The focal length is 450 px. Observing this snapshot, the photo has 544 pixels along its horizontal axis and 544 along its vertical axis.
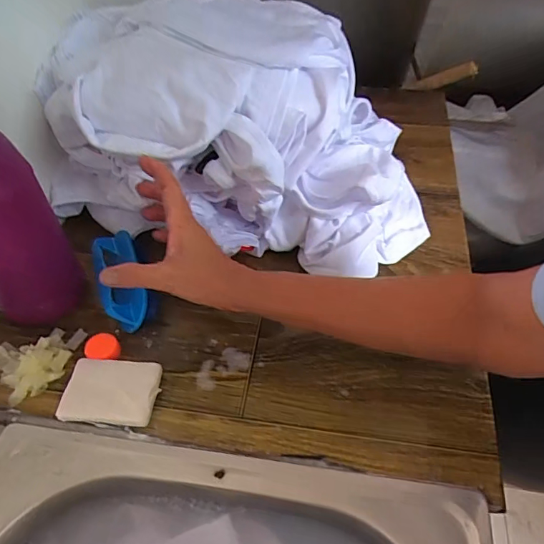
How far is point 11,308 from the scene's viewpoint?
44.0 cm

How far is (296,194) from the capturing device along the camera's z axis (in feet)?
1.546

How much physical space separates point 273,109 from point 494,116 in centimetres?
90.6

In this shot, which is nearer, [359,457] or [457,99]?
[359,457]

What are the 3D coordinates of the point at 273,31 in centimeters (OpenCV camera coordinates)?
(0.1, -24.6, 46.6)

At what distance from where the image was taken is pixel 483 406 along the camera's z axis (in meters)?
0.396

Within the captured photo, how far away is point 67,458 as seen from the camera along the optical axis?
36.9cm

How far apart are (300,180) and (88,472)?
330 millimetres

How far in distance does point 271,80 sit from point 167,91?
0.315 ft

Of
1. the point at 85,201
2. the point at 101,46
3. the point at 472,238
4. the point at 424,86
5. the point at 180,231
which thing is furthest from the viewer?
the point at 472,238

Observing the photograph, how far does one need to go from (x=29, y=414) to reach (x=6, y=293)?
0.388ft

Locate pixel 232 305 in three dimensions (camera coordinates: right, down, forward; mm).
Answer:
(-35, 30, 400)

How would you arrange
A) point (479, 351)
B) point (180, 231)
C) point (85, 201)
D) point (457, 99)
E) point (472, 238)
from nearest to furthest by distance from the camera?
1. point (479, 351)
2. point (180, 231)
3. point (85, 201)
4. point (472, 238)
5. point (457, 99)

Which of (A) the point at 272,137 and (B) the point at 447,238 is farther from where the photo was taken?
(B) the point at 447,238

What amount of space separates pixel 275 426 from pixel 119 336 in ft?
0.600

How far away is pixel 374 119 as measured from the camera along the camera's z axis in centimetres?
59.3

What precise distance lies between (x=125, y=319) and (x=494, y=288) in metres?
0.330

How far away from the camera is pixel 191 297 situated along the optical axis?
0.389 m

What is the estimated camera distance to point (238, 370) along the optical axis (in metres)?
0.424

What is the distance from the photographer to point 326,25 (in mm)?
491

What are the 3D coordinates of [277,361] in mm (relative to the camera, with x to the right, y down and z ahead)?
(5, 87, 430)

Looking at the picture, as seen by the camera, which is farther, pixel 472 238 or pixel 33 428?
pixel 472 238

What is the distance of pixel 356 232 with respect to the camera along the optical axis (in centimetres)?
47.7
